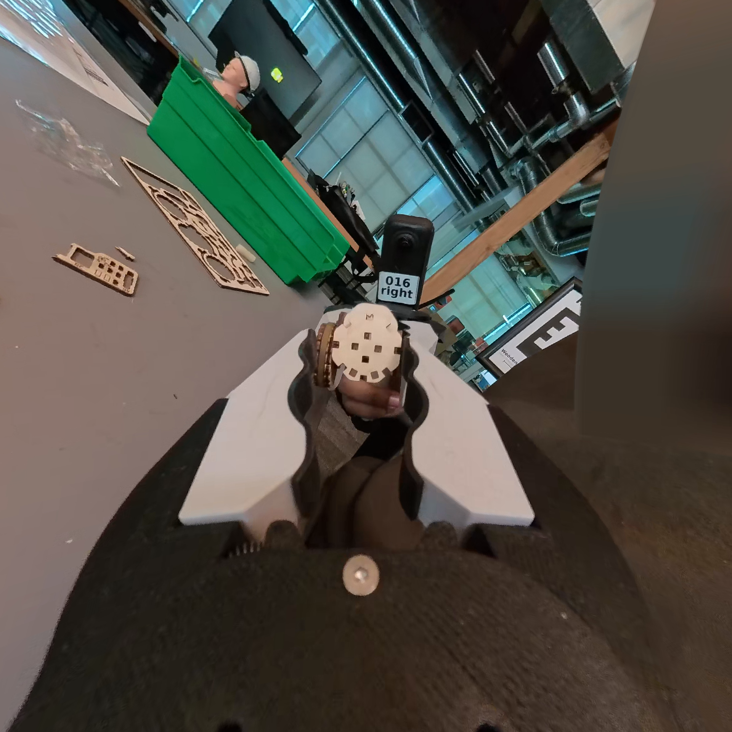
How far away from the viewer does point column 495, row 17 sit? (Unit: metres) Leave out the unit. 2.99
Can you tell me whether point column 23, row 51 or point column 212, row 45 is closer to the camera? point column 23, row 51
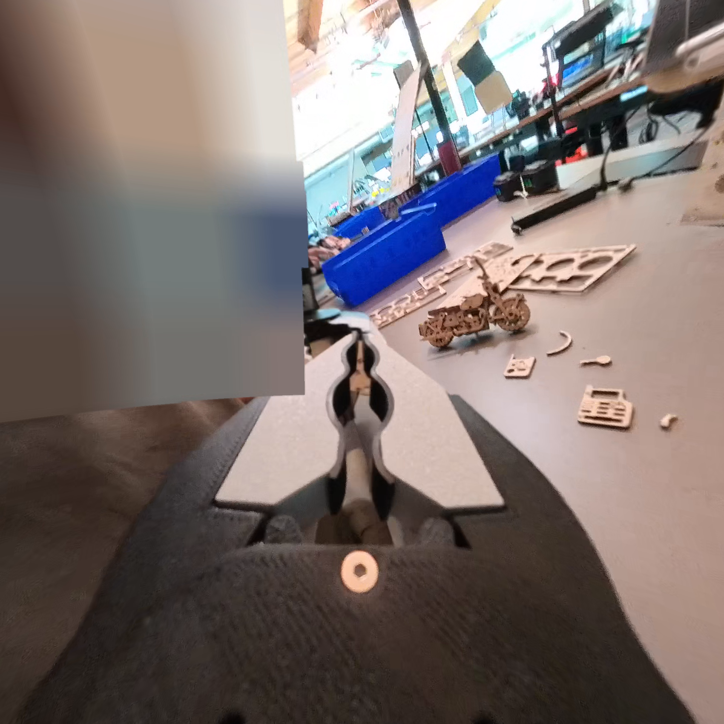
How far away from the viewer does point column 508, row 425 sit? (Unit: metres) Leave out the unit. 0.25
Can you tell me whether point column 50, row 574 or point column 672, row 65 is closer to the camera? point column 50, row 574
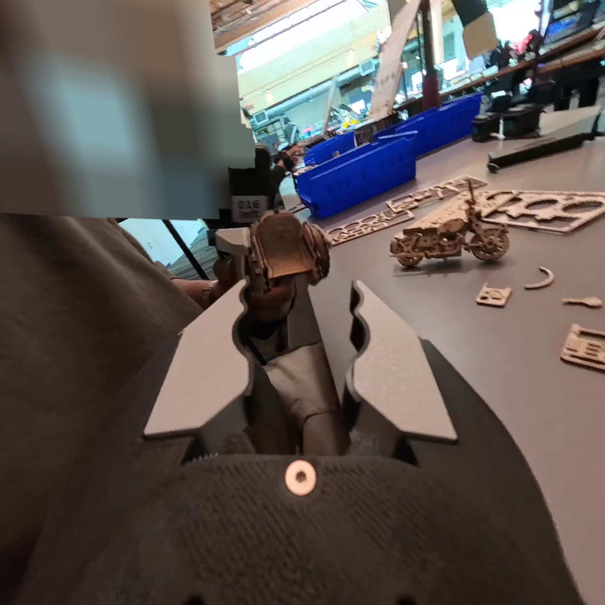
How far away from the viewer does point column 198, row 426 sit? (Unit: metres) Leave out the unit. 0.06
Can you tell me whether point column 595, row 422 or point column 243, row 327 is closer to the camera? point column 243, row 327
